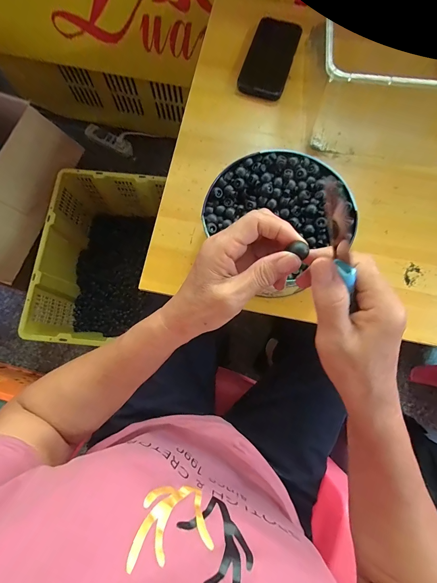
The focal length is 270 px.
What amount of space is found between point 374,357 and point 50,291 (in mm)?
794

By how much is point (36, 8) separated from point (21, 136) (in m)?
0.943

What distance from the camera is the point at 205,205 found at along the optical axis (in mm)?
358

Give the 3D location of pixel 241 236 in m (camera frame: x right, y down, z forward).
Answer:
(0.018, -0.044, 0.216)

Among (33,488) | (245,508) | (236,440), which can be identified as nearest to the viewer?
(33,488)

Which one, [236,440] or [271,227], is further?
[236,440]

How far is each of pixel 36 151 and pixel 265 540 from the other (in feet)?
3.020

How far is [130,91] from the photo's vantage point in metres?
0.877

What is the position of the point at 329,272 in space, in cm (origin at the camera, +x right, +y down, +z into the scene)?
(8.1, -1.4, 19.9)

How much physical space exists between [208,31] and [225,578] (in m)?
0.729

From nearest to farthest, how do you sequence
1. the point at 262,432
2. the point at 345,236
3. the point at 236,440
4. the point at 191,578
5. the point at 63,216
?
1. the point at 191,578
2. the point at 345,236
3. the point at 236,440
4. the point at 262,432
5. the point at 63,216

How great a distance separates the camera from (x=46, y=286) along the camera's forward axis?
728mm

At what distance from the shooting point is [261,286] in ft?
0.725

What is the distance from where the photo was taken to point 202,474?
0.267m

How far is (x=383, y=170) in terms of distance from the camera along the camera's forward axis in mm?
442

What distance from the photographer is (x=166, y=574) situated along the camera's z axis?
0.537 feet

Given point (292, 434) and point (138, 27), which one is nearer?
point (292, 434)

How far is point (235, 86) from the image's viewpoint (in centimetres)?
47.3

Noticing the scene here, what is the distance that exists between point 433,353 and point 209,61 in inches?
41.15

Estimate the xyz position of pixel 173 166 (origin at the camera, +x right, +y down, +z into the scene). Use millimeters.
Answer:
(-73, -202, 442)

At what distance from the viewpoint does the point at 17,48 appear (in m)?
1.214

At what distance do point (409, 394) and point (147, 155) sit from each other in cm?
122.2
